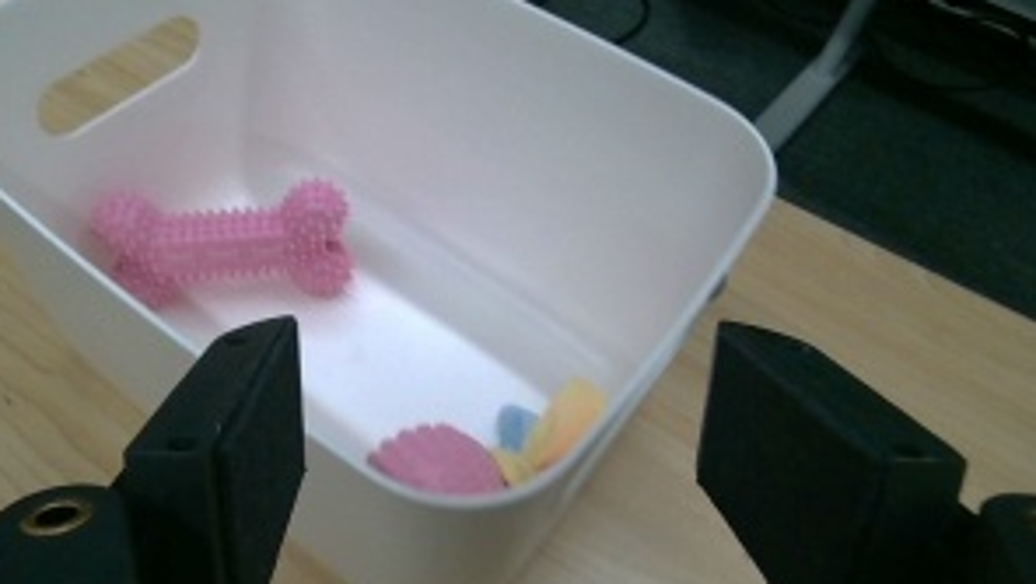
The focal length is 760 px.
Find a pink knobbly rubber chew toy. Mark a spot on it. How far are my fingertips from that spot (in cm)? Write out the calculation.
Where the fingertips would meet: at (499, 393), depth ≈ 11.2 cm
Pink knobbly rubber chew toy: at (180, 250), depth ≈ 34.7 cm
Forward = object depth − fingertip depth = 34.7 − 11.2 = 23.5 cm
Right of the fingertips ≈ -12.7 cm
Down from the fingertips ≈ -5.2 cm
Straight-line distance = √(forward² + right² + down²) = √(23.5² + (-12.7)² + (-5.2)²) = 27.2 cm
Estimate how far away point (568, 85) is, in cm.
29.2
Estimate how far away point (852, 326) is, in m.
0.394
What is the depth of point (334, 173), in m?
0.411
